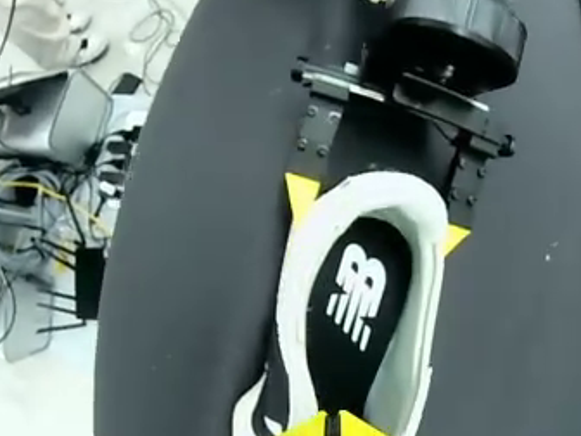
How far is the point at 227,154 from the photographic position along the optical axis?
27.0 cm

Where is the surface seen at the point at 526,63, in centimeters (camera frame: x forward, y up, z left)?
(27.8, 16.2, -21.6)

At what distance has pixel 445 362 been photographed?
0.243 m

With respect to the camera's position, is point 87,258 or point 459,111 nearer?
point 459,111

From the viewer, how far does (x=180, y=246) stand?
262mm

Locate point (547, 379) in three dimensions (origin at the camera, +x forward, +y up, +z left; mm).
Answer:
(237, -133, -222)

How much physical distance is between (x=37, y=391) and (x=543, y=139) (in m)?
1.540

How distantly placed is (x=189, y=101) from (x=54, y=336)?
105.8 centimetres

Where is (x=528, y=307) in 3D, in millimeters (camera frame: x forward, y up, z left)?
(247, -66, -193)

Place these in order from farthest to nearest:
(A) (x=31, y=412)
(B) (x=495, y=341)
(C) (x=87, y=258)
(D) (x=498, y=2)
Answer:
(A) (x=31, y=412) → (C) (x=87, y=258) → (B) (x=495, y=341) → (D) (x=498, y=2)

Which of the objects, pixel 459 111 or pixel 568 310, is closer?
pixel 459 111

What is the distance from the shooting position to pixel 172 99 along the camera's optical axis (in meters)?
0.279

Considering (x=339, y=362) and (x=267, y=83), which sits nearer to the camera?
(x=339, y=362)

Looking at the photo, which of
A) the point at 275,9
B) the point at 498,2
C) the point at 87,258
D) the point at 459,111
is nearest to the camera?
the point at 498,2

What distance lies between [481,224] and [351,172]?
10.9 cm

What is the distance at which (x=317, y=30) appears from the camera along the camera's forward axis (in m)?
0.283

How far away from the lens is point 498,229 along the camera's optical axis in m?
0.256

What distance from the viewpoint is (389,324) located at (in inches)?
8.20

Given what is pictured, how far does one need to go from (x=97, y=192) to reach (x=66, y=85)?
31.2cm

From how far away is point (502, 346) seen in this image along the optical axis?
0.243 m

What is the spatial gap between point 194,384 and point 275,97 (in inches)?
8.85

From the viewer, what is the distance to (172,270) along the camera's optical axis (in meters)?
0.260

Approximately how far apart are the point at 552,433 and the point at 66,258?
1.115 metres
